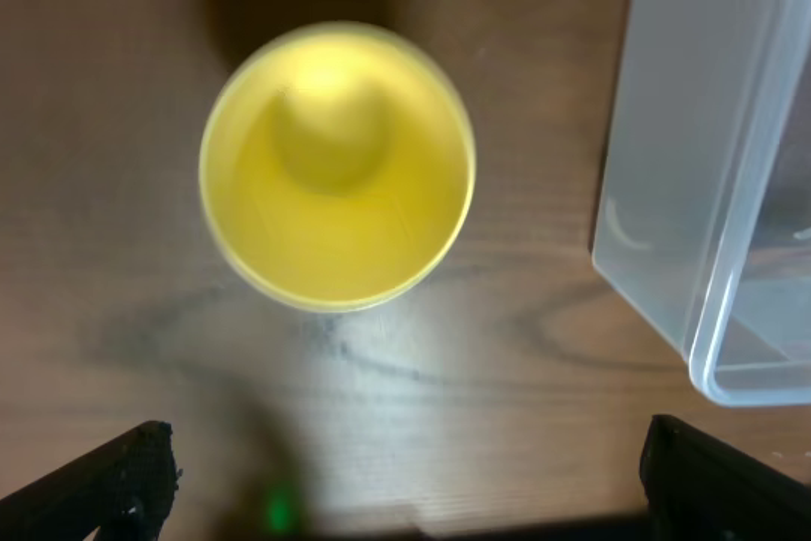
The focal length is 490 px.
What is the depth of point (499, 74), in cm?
21.0
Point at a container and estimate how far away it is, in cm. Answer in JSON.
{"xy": [733, 250], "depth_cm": 15.7}
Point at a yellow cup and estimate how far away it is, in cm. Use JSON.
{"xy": [337, 167], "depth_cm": 21.1}
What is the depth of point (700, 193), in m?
0.171
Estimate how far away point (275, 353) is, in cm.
24.6
